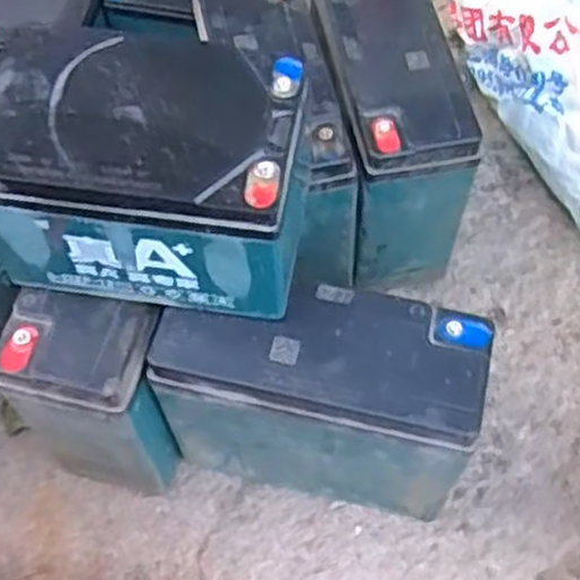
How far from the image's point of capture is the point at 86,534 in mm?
569

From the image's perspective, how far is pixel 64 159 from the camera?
1.252 ft

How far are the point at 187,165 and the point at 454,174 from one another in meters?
0.218

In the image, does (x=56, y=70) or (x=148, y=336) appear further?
(x=148, y=336)

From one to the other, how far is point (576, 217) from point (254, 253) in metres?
0.343

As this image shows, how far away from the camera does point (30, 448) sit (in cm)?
59.0

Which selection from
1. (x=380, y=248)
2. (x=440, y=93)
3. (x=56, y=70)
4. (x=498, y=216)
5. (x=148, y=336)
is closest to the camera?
(x=56, y=70)

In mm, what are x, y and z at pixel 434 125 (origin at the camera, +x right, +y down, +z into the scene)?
(88, -101, 516)

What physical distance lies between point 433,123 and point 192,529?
30.8cm

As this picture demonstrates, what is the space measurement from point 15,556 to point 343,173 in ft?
1.086

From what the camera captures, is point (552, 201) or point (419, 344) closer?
point (419, 344)

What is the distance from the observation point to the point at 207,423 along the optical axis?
49.4 centimetres

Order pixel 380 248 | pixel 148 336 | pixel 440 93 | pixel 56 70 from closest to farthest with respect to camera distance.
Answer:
1. pixel 56 70
2. pixel 148 336
3. pixel 440 93
4. pixel 380 248

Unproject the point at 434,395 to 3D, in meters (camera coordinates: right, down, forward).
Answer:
(0.073, 0.054, 0.427)

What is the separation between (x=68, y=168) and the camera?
0.378m

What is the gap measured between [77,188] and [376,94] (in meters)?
0.232

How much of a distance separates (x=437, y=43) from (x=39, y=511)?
0.410 metres

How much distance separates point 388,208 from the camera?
21.83 inches

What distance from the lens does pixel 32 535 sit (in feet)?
1.863

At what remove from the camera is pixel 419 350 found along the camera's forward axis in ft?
1.446

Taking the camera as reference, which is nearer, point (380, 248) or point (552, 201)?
point (380, 248)

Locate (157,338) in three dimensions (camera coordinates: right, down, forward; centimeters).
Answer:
(-7.0, 2.6, 44.8)

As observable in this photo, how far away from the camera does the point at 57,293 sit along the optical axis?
1.503ft
